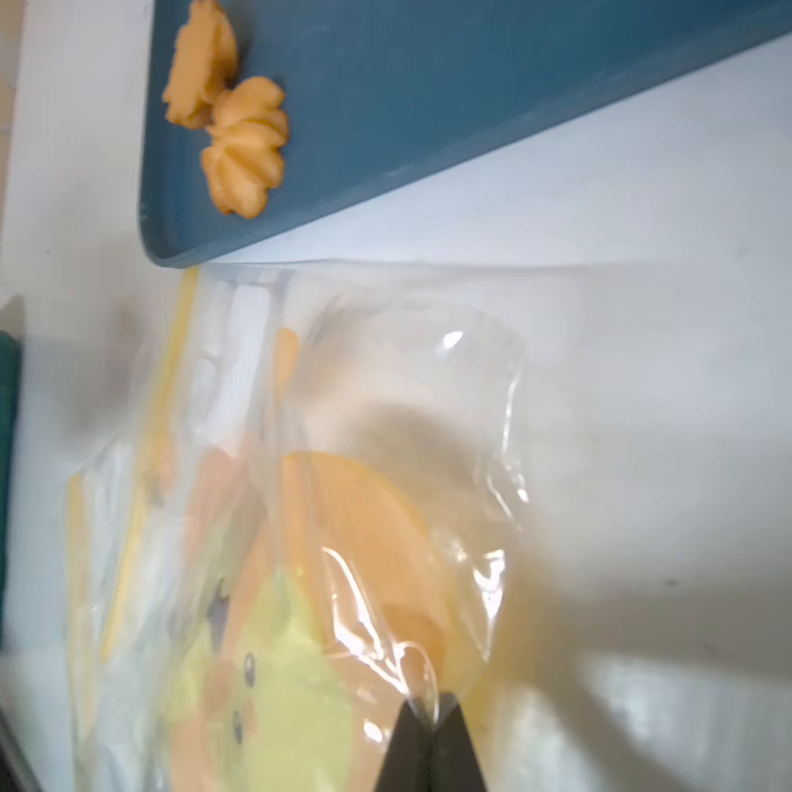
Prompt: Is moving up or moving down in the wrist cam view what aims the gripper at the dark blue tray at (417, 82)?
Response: up

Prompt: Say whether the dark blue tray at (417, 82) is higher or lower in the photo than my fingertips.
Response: higher

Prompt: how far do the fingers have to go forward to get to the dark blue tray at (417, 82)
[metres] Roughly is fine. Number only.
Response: 0.09

